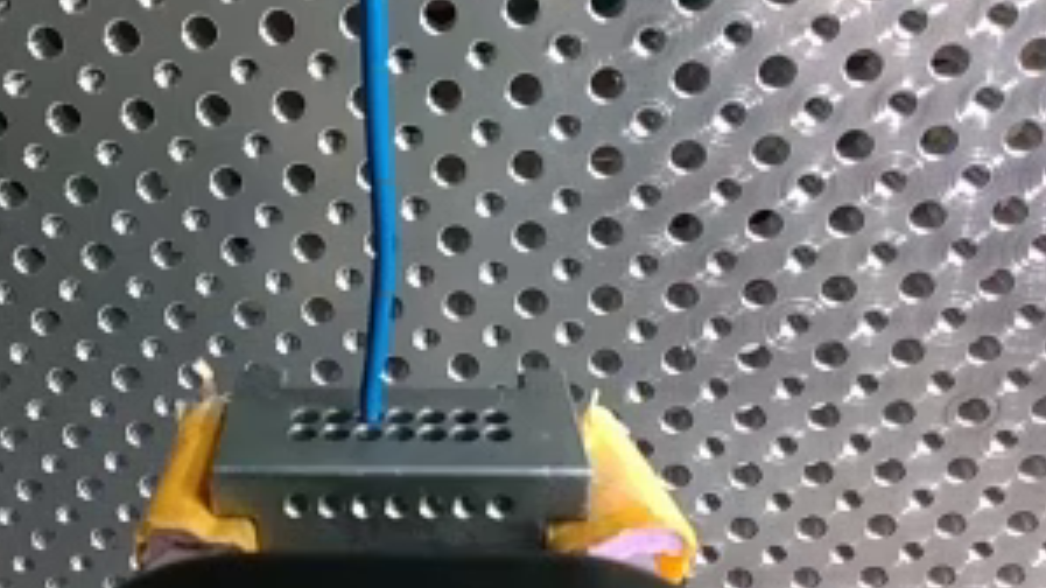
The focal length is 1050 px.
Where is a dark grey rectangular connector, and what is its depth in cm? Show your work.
Location: (456, 477)
Endpoints: (218, 458), (585, 458)
Apparent span = 585 - 218 = 367 px
Real span ≈ 4.1 cm
Depth = focal length · real span / apparent span = 1050 · 4.1 / 367 = 11.7 cm
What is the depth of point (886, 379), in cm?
29.3
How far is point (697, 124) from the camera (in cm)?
26.4
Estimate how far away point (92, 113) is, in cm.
27.6
